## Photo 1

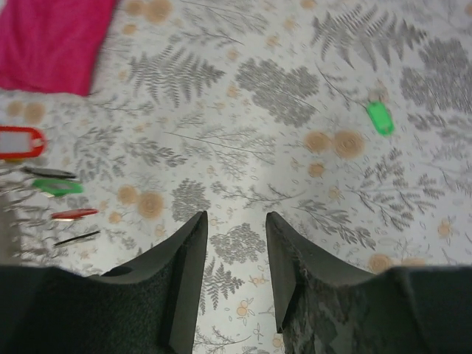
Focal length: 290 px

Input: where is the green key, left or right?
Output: right
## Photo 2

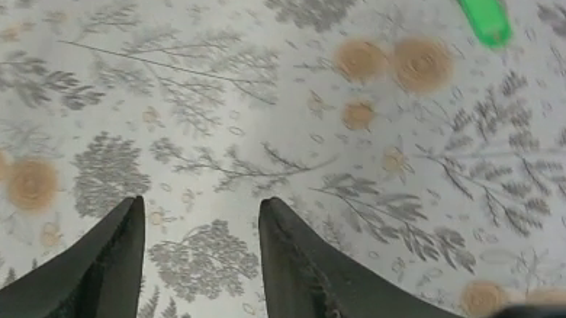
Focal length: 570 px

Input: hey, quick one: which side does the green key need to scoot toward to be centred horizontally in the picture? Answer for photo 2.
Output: left
